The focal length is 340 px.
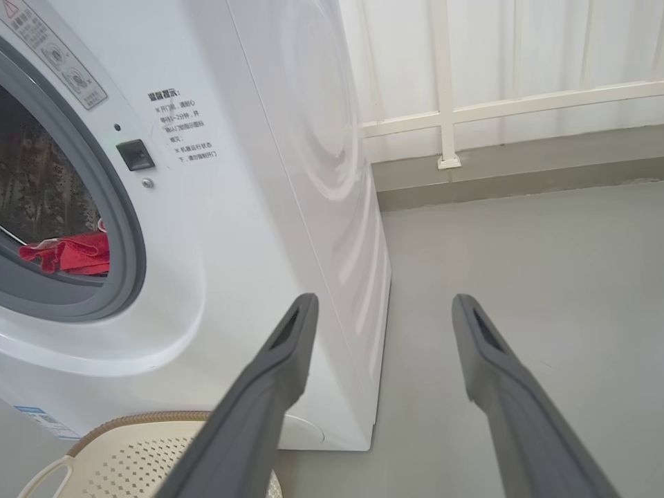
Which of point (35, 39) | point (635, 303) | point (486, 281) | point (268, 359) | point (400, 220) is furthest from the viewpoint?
point (400, 220)

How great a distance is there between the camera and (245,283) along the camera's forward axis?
31.9 centimetres

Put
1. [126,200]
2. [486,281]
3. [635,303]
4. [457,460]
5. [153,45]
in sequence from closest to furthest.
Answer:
[153,45] → [126,200] → [457,460] → [635,303] → [486,281]

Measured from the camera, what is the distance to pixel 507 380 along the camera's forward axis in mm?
67

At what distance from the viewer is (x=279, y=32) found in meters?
0.29

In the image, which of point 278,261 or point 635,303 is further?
point 635,303

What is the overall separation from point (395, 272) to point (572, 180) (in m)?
0.58

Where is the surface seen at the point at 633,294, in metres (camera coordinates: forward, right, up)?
(0.562, 0.562, -0.086)

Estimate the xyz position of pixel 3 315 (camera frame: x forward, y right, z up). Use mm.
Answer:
(473, -426, -87)

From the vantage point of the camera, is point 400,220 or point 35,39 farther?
point 400,220

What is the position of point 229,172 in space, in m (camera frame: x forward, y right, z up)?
(0.254, -0.072, 0.055)

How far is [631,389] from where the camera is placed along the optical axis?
44.0cm

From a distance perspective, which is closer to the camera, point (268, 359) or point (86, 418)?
point (268, 359)

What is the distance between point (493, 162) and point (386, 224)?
38.7 centimetres

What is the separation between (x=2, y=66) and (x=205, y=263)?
20.2 centimetres

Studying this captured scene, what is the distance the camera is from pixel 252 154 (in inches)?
9.98

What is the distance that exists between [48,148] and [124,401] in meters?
0.49

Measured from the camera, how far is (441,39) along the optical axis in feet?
2.84

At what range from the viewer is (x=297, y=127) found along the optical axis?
327 mm

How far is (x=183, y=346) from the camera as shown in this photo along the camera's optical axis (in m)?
0.40

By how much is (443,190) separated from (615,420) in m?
0.70

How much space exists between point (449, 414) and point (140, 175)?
510 mm

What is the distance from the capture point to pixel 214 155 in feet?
0.81
